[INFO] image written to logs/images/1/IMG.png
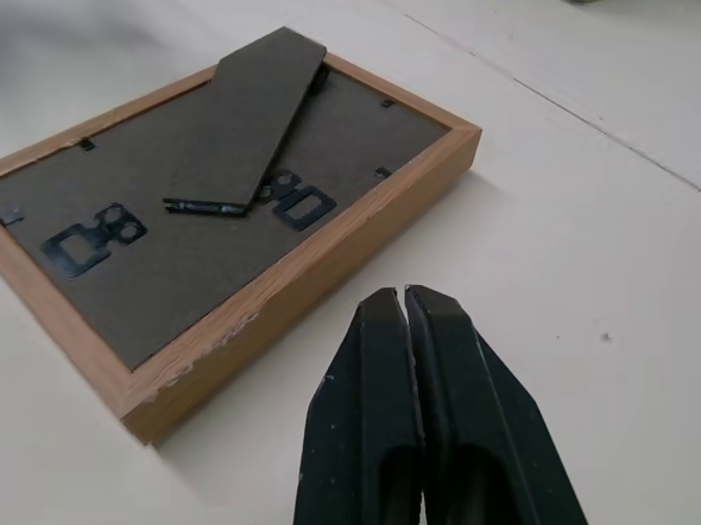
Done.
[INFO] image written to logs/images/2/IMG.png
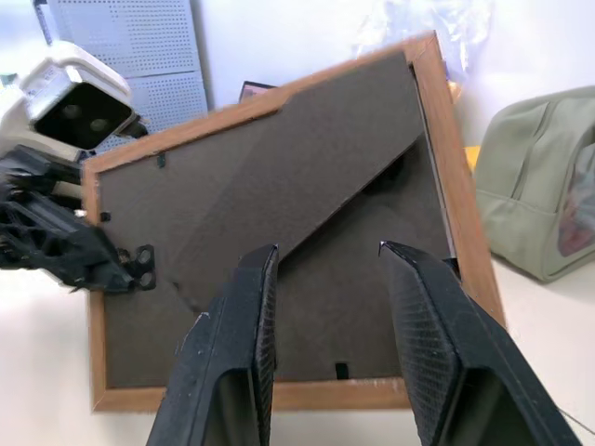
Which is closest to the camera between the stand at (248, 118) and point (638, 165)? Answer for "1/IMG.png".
That's the stand at (248, 118).
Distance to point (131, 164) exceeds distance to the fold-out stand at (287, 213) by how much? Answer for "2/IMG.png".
Something like 4.2 cm.
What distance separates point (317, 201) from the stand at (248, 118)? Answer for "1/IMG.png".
It comes to 5.3 cm.
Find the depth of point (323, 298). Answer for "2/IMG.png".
13.2 cm.
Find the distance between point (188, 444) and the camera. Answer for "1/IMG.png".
13.6 cm or so.
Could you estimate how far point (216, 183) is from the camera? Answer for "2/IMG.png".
Roughly 15.8 cm from the viewpoint.
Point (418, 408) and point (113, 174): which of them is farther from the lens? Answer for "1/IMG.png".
That's point (113, 174).
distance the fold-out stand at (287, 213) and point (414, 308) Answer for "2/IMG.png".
~7.1 cm
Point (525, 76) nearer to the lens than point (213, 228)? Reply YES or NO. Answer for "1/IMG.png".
NO
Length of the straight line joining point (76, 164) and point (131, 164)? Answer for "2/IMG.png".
Straight line: 5.5 cm.
